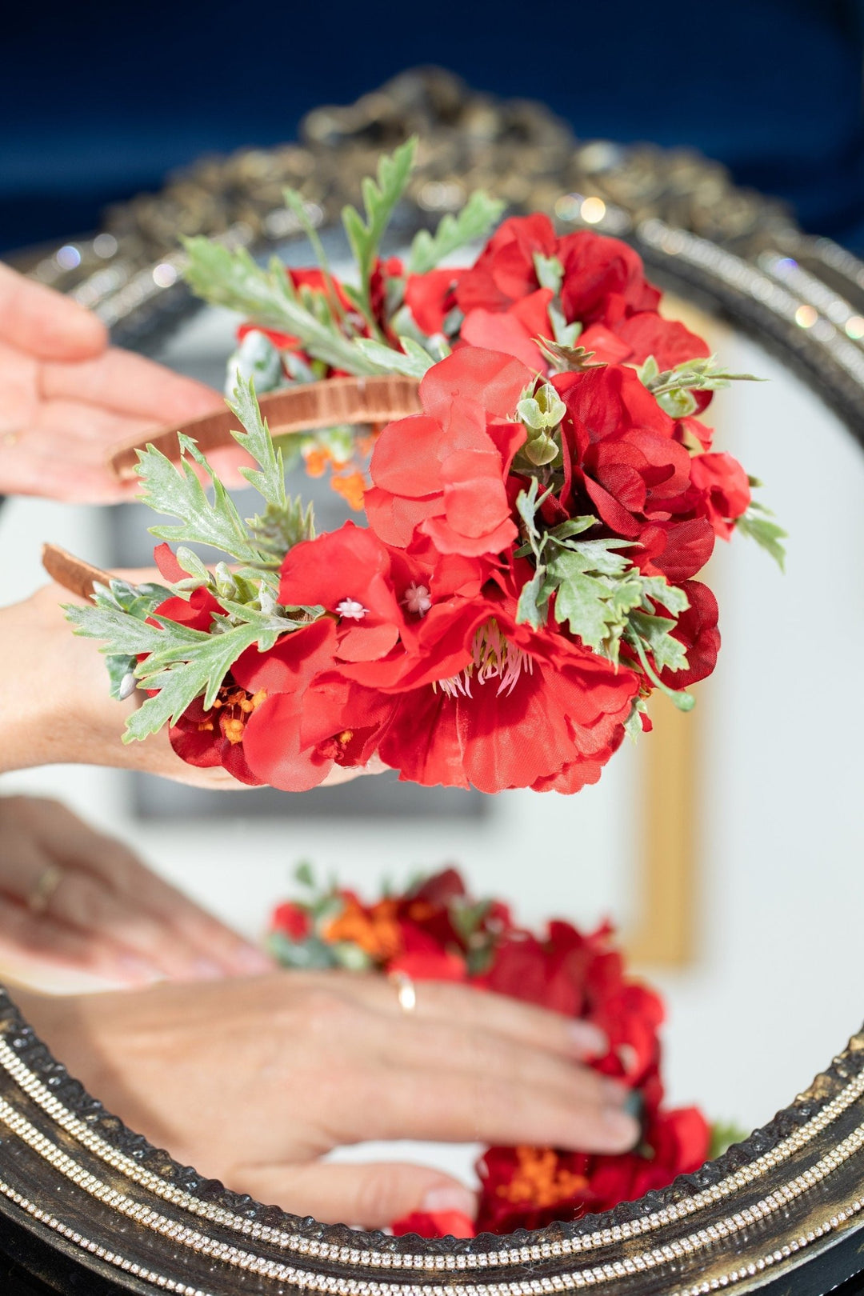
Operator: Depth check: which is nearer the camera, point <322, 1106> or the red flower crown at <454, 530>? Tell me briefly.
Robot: It's the red flower crown at <454, 530>.
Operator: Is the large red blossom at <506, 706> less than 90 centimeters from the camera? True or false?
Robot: True.
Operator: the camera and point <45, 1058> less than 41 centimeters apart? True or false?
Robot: False.
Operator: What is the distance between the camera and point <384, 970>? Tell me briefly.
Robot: Close to 69.8 centimeters.
